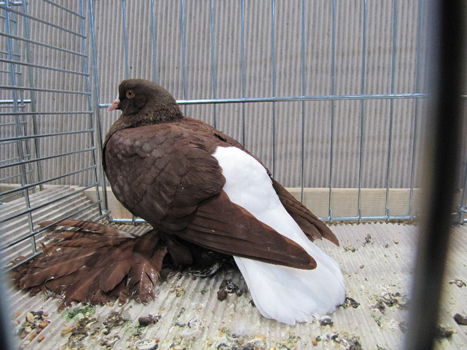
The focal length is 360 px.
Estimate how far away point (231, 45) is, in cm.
44.8
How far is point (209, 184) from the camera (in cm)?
26.9
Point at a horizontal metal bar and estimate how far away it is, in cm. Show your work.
Position in the image: (293, 99)
Edges: (101, 104), (427, 96)
Apparent size = √((427 − 101)² + (104 − 96)²) = 326 px
True size ≈ 36.0 cm
Depth = focal length × true size ÷ apparent size = 360 × 36.0 ÷ 326 = 39.8 cm
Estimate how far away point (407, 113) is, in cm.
44.2
